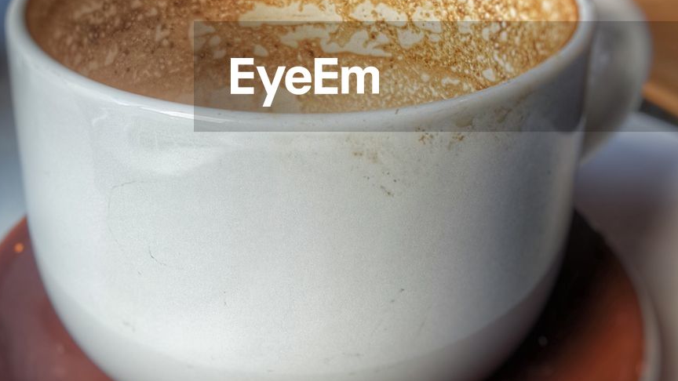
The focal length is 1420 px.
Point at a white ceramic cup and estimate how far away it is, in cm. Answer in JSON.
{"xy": [313, 227], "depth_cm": 25.0}
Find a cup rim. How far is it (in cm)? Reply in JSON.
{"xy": [299, 120], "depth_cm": 24.5}
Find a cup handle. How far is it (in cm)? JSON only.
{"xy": [614, 61], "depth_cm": 32.2}
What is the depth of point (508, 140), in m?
0.26
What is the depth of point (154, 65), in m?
0.37
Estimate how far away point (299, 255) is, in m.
0.25
